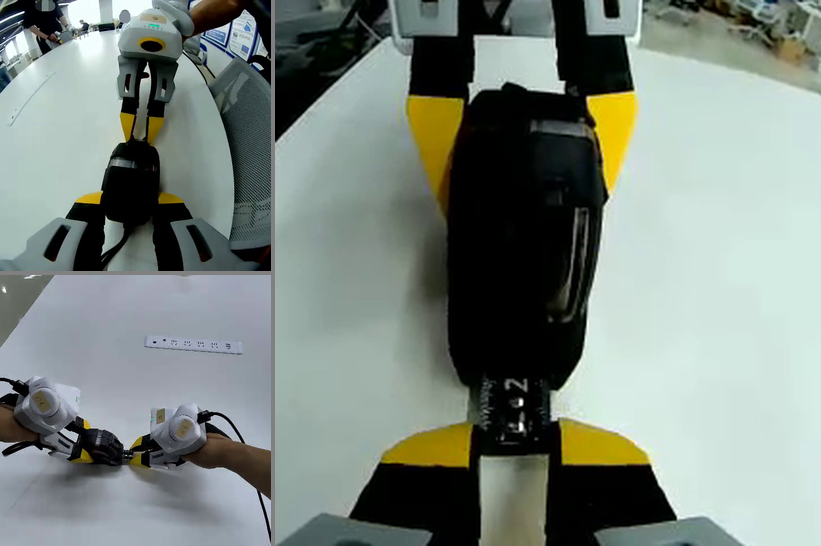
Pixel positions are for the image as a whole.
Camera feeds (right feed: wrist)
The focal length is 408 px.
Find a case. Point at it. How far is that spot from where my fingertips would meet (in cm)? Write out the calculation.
Where the fingertips would meet: pixel (530, 407), depth: about 12.5 cm
Case: pixel (525, 223), depth: about 10.5 cm
Forward = object depth - fingertip depth = 10.5 - 12.5 = -2.0 cm
Right of the fingertips: about -0.2 cm
Down from the fingertips: about -6.1 cm
Total distance = sqrt(forward^2 + right^2 + down^2) = sqrt((-2.0)^2 + (-0.2)^2 + (-6.1)^2) = 6.4 cm
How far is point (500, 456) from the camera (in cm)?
11.8
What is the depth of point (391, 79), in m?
0.345
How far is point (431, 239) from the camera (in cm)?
19.5
